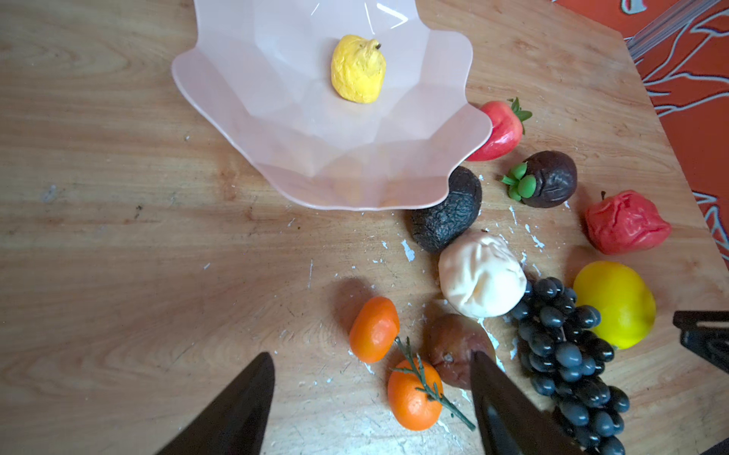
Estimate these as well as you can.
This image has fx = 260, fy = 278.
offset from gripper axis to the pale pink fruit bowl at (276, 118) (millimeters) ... left: 78, then up: 62
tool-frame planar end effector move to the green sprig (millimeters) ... right: 42, then down: 89
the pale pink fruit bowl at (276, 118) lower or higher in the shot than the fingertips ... higher
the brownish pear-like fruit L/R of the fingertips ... right
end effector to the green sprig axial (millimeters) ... 44
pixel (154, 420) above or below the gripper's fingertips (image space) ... below
